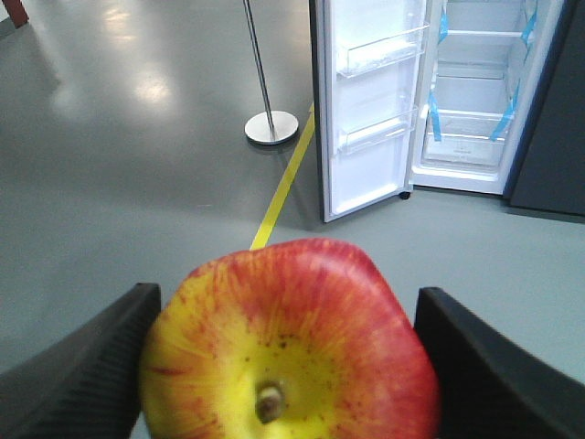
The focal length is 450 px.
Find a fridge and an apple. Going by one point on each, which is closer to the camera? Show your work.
Fridge: at (425, 84), depth: about 151.5 cm
Apple: at (287, 340), depth: about 9.8 cm
Compare the depths: 9.8 < 151.5
Closer to the camera: apple
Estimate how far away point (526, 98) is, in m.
1.49
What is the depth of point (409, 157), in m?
1.68
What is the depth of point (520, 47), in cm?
163.6
